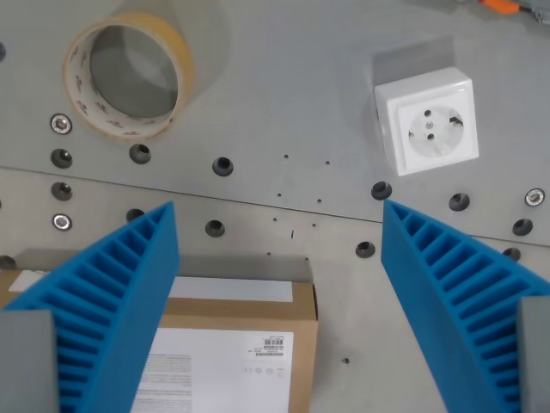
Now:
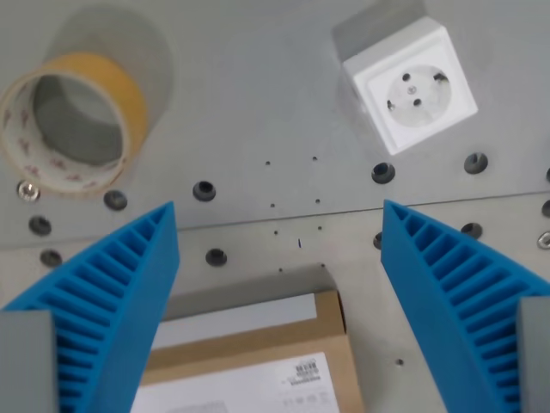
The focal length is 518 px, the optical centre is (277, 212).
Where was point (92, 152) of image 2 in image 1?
[132, 105]
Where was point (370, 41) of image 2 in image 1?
[403, 75]
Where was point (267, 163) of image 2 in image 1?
[285, 156]
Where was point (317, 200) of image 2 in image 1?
[319, 200]
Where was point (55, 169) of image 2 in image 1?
[99, 111]
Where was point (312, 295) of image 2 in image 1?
[290, 283]
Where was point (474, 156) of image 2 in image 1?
[459, 195]
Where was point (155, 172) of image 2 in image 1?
[184, 138]
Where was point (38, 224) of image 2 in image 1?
[59, 157]
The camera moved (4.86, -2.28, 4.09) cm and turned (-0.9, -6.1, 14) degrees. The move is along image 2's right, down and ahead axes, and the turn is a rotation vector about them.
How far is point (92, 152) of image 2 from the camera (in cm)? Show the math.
Match in image 1: (132, 105)
Lens distortion: small
Without the rotation = (132, 105) rotated by (0.9, 6.1, -14) degrees = (167, 130)
Disparity in x = 167 - 92 = 75 px
Pixels from centre = 167 - 277 = -110 px
Depth = (focal length · move right - pixels from centre · move ahead) / disparity = (518 · 4.86 - (-110) · 4.09) / 75 = (2517.48 - (-449.9)) / 75 = 2967.38 / 75 = 39.6 cm
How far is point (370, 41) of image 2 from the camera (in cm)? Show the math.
Match in image 1: (403, 75)
Lens distortion: small
Without the rotation = (403, 75) rotated by (0.9, 6.1, -14) degrees = (424, 28)
Disparity in x = 424 - 370 = 54 px
Pixels from centre = 424 - 277 = 147 px
Depth = (focal length · move right - pixels from centre · move ahead) / disparity = (518 · 4.86 - 147 · 4.09) / 54 = (2517.48 - 601.23) / 54 = 1916.25 / 54 = 35.5 cm
